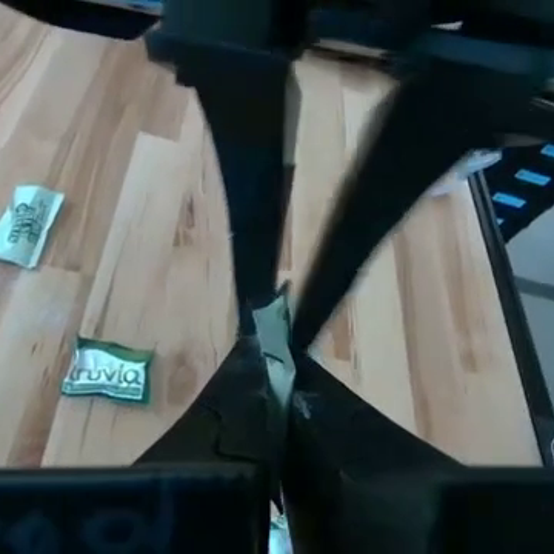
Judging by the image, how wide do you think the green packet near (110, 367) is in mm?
43
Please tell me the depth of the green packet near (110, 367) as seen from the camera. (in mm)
282
